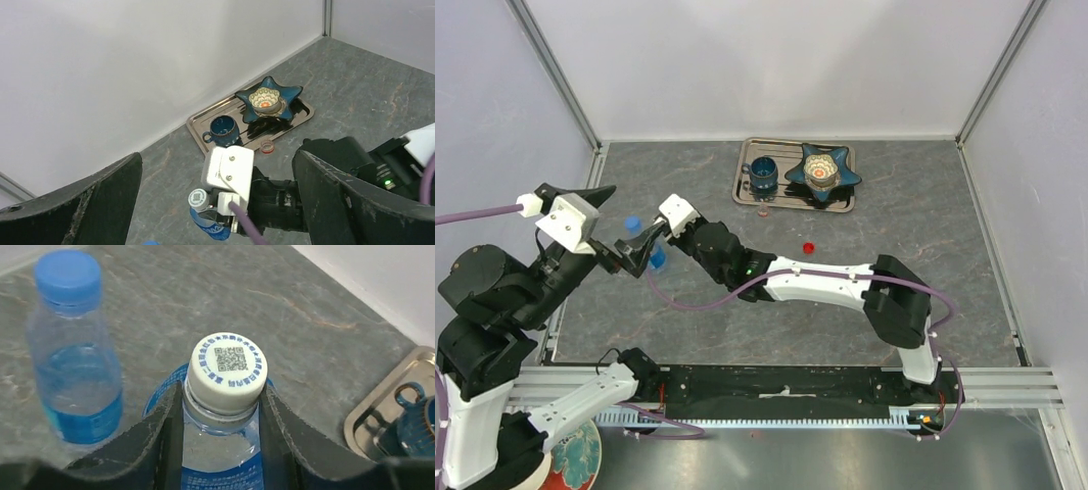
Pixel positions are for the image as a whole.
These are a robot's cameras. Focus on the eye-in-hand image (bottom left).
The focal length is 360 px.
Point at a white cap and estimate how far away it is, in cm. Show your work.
Position in the image: (228, 364)
Endpoints: (209, 409), (242, 337)
Size in the image = √((242 - 209)² + (409 - 337)²) = 79 px
Real size ≈ 3.2 cm
Distance from the camera = focal length · real size / size in the image = 360 · 3.2 / 79 = 14.6 cm
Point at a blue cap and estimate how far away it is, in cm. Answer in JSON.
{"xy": [69, 274], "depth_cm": 18.2}
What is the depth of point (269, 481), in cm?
11.4
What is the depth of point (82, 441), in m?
0.298
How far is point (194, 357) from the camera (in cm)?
13.3
